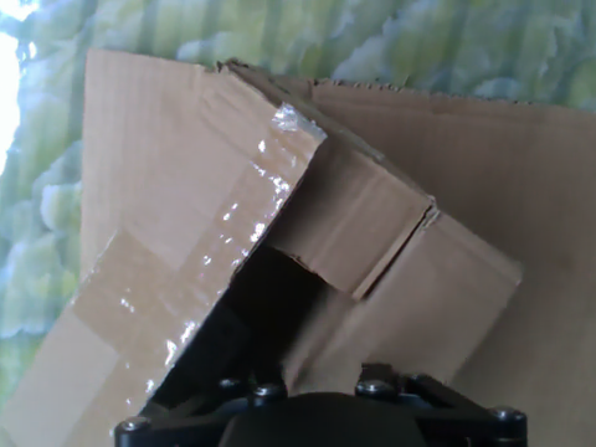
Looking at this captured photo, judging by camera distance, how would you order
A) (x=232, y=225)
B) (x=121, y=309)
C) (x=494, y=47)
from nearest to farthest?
(x=232, y=225) → (x=121, y=309) → (x=494, y=47)

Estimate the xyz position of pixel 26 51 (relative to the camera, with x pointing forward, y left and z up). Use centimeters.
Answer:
(38.0, 17.7, 11.3)

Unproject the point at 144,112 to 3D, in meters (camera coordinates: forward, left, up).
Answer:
(0.374, 0.100, 0.073)

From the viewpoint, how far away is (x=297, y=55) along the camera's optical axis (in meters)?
0.370

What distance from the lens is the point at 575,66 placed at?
362 mm

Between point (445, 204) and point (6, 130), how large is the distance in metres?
0.302

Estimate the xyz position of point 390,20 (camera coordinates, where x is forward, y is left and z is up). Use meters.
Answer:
(0.362, -0.060, 0.132)

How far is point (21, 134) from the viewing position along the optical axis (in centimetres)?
39.3

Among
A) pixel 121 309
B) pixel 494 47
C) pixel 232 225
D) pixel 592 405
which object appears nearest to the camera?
pixel 232 225

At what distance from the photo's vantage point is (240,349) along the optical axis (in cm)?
37.0

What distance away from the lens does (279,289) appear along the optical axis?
0.371m

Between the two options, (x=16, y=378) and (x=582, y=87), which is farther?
(x=16, y=378)

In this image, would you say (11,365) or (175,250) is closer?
(175,250)

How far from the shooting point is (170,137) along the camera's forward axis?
1.234 ft

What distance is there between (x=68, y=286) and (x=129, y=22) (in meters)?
0.188

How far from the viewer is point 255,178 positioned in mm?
213

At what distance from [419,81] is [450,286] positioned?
191 millimetres

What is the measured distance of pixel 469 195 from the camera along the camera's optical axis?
37.8cm

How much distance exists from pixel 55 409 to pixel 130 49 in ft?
0.759

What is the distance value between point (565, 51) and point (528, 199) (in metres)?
0.100

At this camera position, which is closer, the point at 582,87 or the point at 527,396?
the point at 582,87

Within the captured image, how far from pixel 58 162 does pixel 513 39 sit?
0.316 metres

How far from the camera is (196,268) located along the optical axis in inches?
8.80
